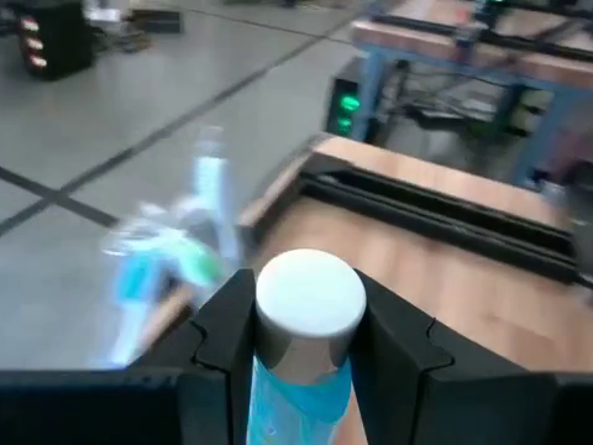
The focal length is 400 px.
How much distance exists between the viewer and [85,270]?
139.1 cm

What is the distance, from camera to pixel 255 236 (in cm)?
42.0

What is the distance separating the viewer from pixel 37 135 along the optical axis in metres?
2.073

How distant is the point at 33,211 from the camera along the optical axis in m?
1.591

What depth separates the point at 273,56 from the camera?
3.600m

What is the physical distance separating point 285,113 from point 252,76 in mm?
713

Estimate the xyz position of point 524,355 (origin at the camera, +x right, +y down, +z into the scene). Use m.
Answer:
(0.196, 0.115, 0.360)

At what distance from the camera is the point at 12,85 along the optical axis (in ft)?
8.222

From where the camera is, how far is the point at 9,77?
2601 mm

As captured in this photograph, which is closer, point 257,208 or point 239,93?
point 257,208

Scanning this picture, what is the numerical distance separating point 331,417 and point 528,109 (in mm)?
2853

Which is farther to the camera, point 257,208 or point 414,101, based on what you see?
point 414,101

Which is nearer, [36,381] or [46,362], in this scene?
[36,381]

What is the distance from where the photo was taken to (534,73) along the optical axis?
1.224 meters

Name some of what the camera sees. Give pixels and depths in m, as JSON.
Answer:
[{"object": "white cap", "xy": [307, 324], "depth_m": 0.075}]

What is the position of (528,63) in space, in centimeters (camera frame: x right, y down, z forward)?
(66.5, -45.9, 121.4)

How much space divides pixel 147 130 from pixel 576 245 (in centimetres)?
222.8

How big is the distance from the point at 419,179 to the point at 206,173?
42.8 cm
